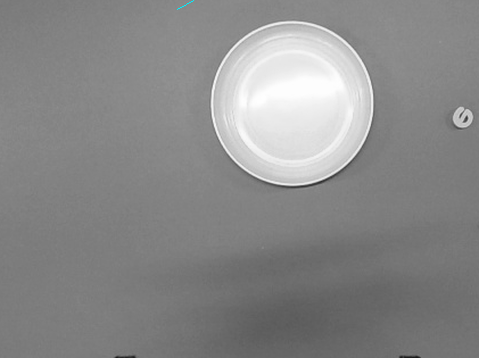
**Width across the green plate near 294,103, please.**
About 0.198 m across.

